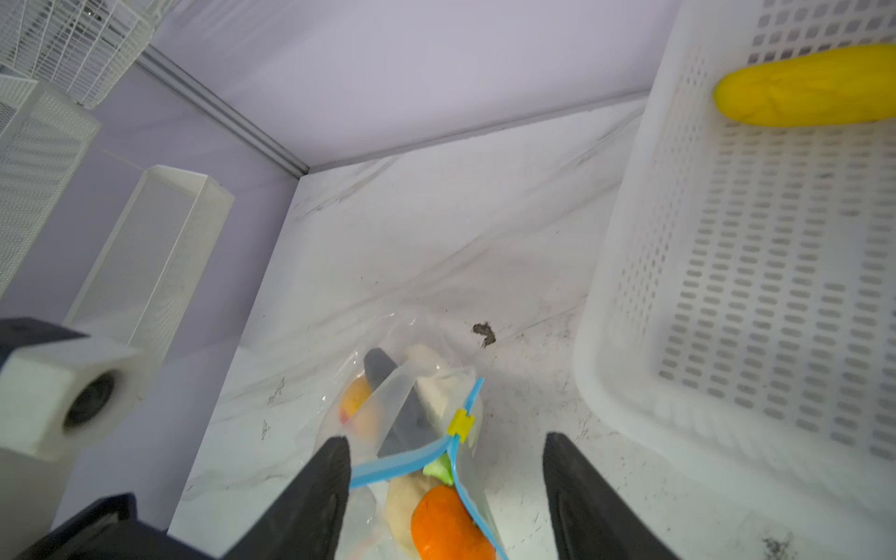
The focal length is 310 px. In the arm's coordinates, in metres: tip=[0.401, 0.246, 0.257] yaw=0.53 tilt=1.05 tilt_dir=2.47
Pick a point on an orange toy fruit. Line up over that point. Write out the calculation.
Orange toy fruit: pixel (446, 533)
Going straight down, the gripper lands at: (582, 443)
Gap right in the image ≈ -0.074 m
Gap up in the image ≈ -0.048 m
Image right, in the arm's axes = (cos(yaw), sin(yaw)) = (cos(0.53), sin(0.53)) = (0.863, 0.506)
Image up, in the arm's axes = (-sin(yaw), cos(yaw)) = (-0.506, 0.863)
Move = gap right × image right + gap up × image up = -0.074 × (0.863, 0.506) + (-0.048) × (-0.506, 0.863) = (-0.040, -0.079) m
New position = tip + move = (0.401, 0.246) + (-0.040, -0.079) = (0.361, 0.167) m
Length of the move = √((-0.040)² + (-0.079)²) = 0.089 m
Already lined up (within 0.02 m)? 0.089 ≥ 0.02, so no
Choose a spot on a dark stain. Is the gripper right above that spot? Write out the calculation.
Dark stain: pixel (483, 329)
Going straight down, the gripper lands at: (582, 443)
Gap right in the image ≈ -0.084 m
Gap up in the image ≈ 0.110 m
Image right, in the arm's axes = (cos(yaw), sin(yaw)) = (cos(0.53), sin(0.53)) = (0.863, 0.506)
Image up, in the arm's axes = (-sin(yaw), cos(yaw)) = (-0.506, 0.863)
Move = gap right × image right + gap up × image up = -0.084 × (0.863, 0.506) + 0.110 × (-0.506, 0.863) = (-0.128, 0.052) m
New position = tip + move = (0.401, 0.246) + (-0.128, 0.052) = (0.273, 0.298) m
Length of the move = √((-0.128)² + 0.052²) = 0.138 m
Lined up (within 0.02 m)? 0.138 ≥ 0.02, so no
